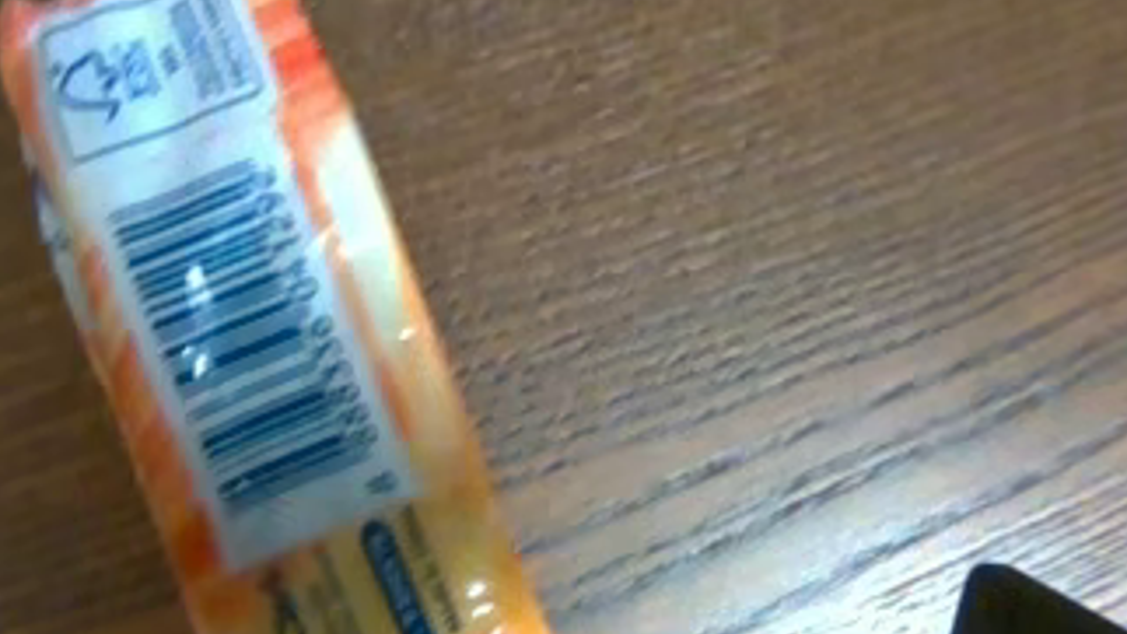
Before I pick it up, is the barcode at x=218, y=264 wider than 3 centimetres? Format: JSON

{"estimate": false}

